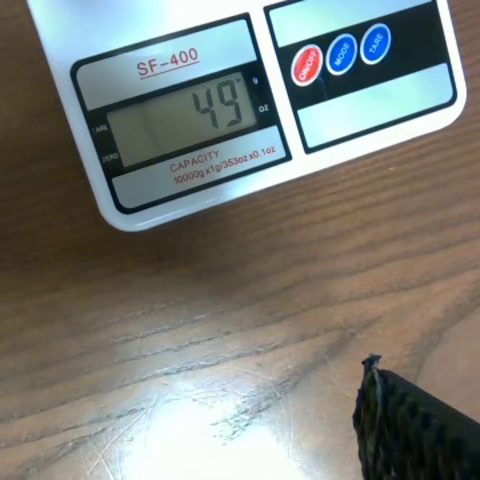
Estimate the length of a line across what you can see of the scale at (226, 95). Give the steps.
Real span ~ 15.0 cm
Opposite edges: (67, 115), (458, 115)
Apparent span = 458 - 67 = 391 px
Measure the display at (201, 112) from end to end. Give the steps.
Real span ~ 5.0 cm
Opposite edges: (115, 140), (248, 97)
Apparent span = sqrt((248 - 115)**2 + (140 - 97)**2) = 140 px
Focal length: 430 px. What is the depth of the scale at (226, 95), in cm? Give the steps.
Depth = focal length * real span / apparent span = 430 * 15.0 / 391 = 16.5 cm
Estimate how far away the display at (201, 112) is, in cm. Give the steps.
Depth = focal length * real span / apparent span = 430 * 5.0 / 140 = 15.4 cm
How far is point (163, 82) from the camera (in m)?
0.15
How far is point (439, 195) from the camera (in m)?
0.18
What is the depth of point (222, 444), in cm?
16.8
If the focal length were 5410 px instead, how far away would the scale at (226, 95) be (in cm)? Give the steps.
Depth = focal length * real span / apparent span = 5410 * 15.0 / 391 = 207.5 cm
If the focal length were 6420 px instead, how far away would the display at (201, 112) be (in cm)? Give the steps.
Depth = focal length * real span / apparent span = 6420 * 5.0 / 140 = 229.3 cm
